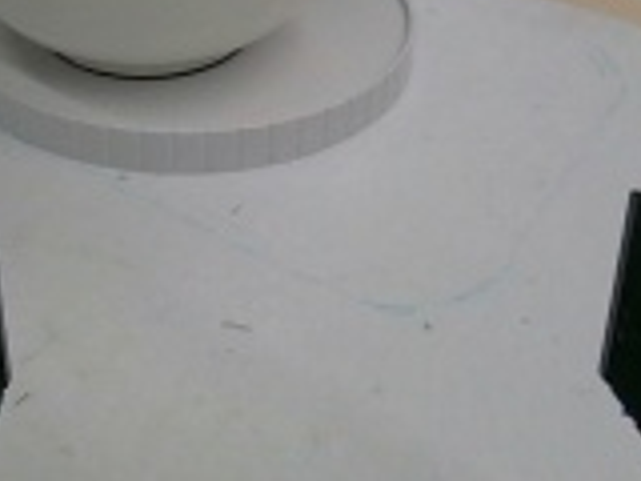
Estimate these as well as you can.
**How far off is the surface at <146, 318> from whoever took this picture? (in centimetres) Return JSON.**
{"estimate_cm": 22.0}

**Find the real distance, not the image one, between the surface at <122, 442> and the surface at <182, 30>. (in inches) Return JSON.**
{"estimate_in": 4.9}

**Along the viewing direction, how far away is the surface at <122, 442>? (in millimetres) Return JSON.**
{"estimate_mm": 191}

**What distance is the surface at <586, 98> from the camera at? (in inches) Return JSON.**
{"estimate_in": 12.6}

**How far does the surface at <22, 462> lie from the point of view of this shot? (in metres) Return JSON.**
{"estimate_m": 0.184}

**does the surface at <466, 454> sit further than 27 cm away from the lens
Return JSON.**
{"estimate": false}

